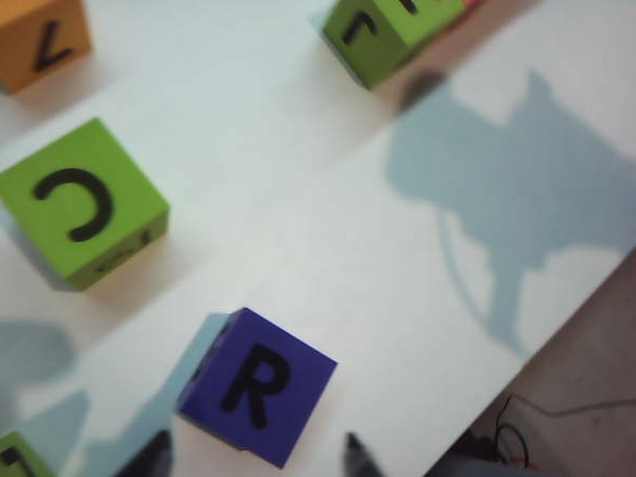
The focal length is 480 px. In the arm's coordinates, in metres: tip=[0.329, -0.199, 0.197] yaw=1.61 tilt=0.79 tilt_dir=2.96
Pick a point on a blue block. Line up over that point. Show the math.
Blue block: pixel (256, 388)
Going straight down, the gripper lands at: (221, 415)
Offset right in the image ≈ 0.013 m
Offset up in the image ≈ 0.011 m
Image right, in the arm's axes = (cos(yaw), sin(yaw)) = (cos(1.61), sin(1.61)) = (-0.039, 0.999)
Image up, in the arm's axes = (-sin(yaw), cos(yaw)) = (-0.999, -0.039)
Move = offset right × image right + offset up × image up = 0.013 × (-0.039, 0.999) + 0.011 × (-0.999, -0.039) = (-0.011, 0.013) m
Target = tip + move = (0.329, -0.199) + (-0.011, 0.013) = (0.318, -0.186) m
Distance to move = √((-0.011)² + 0.013²) = 0.017 m
Lined up before moving (within 0.02 m)? 0.017 < 0.02, so yes
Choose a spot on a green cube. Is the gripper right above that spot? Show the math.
Green cube: pixel (4, 476)
Going straight down, the gripper lands at: (221, 415)
Offset right in the image ≈ -0.079 m
Offset up in the image ≈ -0.023 m
Image right, in the arm's axes = (cos(yaw), sin(yaw)) = (cos(1.61), sin(1.61)) = (-0.039, 0.999)
Image up, in the arm's axes = (-sin(yaw), cos(yaw)) = (-0.999, -0.039)
Move = offset right × image right + offset up × image up = -0.079 × (-0.039, 0.999) + (-0.023) × (-0.999, -0.039) = (0.026, -0.078) m
Target = tip + move = (0.329, -0.199) + (0.026, -0.078) = (0.355, -0.277) m
Distance to move = √(0.026² + (-0.078)²) = 0.082 m
Lined up (within 0.02 m)? 0.082 ≥ 0.02, so no
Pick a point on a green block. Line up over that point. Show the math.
Green block: pixel (78, 196)
Going straight down, the gripper lands at: (221, 415)
Offset right in the image ≈ -0.065 m
Offset up in the image ≈ 0.086 m
Image right, in the arm's axes = (cos(yaw), sin(yaw)) = (cos(1.61), sin(1.61)) = (-0.039, 0.999)
Image up, in the arm's axes = (-sin(yaw), cos(yaw)) = (-0.999, -0.039)
Move = offset right × image right + offset up × image up = -0.065 × (-0.039, 0.999) + 0.086 × (-0.999, -0.039) = (-0.083, -0.068) m
Target = tip + move = (0.329, -0.199) + (-0.083, -0.068) = (0.246, -0.267) m
Distance to move = √((-0.083)² + (-0.068)²) = 0.107 m
Lined up before moving (within 0.02 m)? 0.107 ≥ 0.02, so no
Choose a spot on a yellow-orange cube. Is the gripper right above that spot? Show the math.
Yellow-orange cube: pixel (23, 37)
Going straight down, the gripper lands at: (221, 415)
Offset right in the image ≈ -0.099 m
Offset up in the image ≈ 0.162 m
Image right, in the arm's axes = (cos(yaw), sin(yaw)) = (cos(1.61), sin(1.61)) = (-0.039, 0.999)
Image up, in the arm's axes = (-sin(yaw), cos(yaw)) = (-0.999, -0.039)
Move = offset right × image right + offset up × image up = -0.099 × (-0.039, 0.999) + 0.162 × (-0.999, -0.039) = (-0.158, -0.105) m
Target = tip + move = (0.329, -0.199) + (-0.158, -0.105) = (0.171, -0.304) m
Distance to move = √((-0.158)² + (-0.105)²) = 0.190 m
Lined up (within 0.02 m)? 0.190 ≥ 0.02, so no
